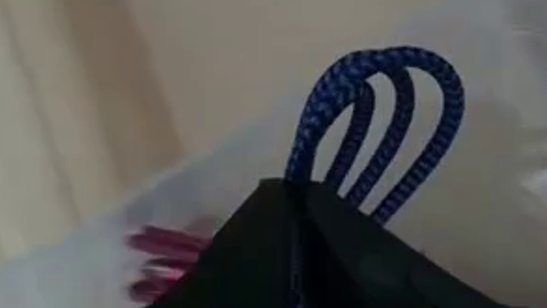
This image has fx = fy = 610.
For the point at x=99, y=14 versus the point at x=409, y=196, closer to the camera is the point at x=409, y=196.
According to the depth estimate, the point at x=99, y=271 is 20.6 cm from the camera.
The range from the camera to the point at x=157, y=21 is 19.6 cm.
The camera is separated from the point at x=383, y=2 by 17.6 cm.
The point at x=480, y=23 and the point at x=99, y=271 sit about 14.4 cm from each other.
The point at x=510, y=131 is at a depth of 16.9 cm.
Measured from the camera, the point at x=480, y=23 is 17.0 cm away.
